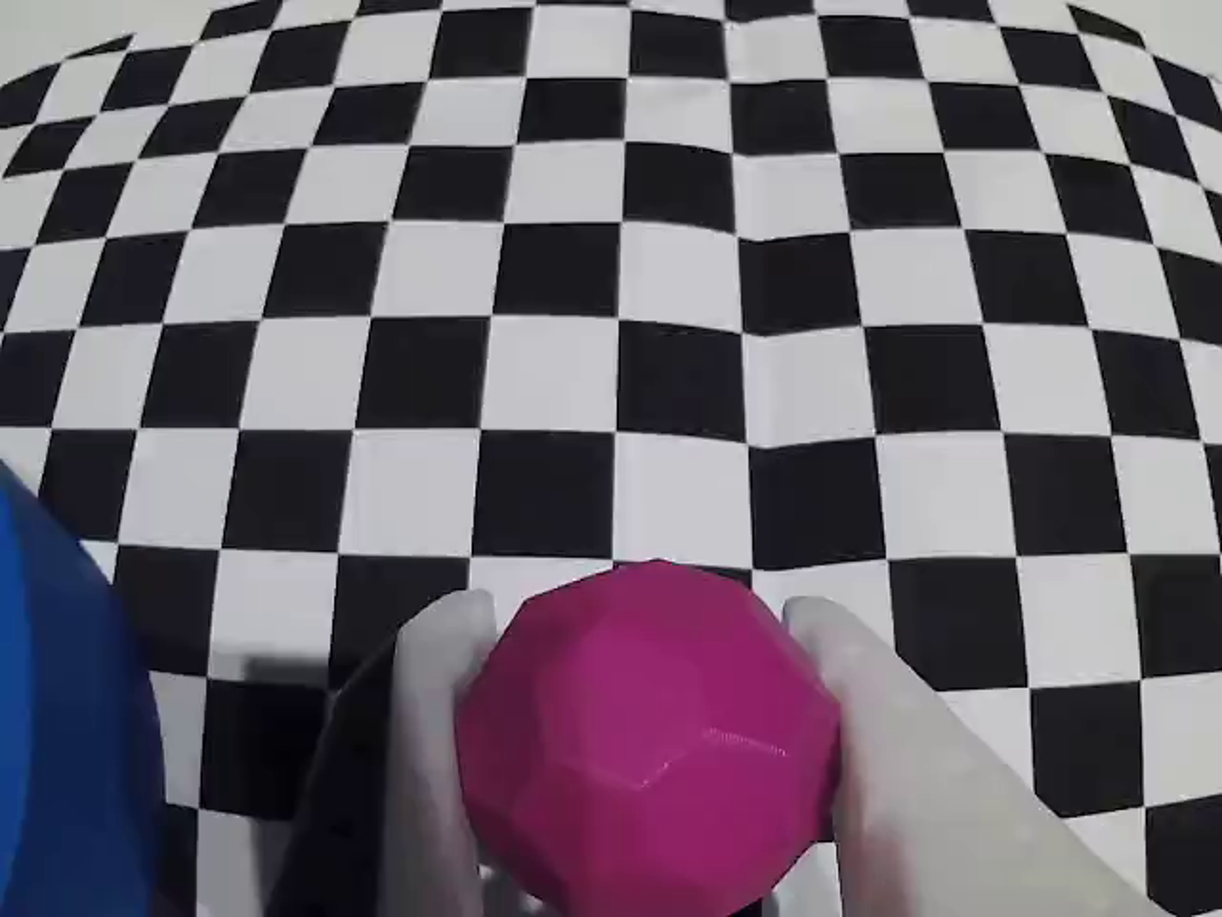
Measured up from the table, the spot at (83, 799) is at 0.026 m.
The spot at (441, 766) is 0.048 m above the table.
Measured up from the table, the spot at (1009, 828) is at 0.060 m.
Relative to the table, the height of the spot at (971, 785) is 0.056 m.
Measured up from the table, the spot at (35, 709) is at 0.040 m.
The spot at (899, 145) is 0.000 m above the table.
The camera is 0.139 m above the table.
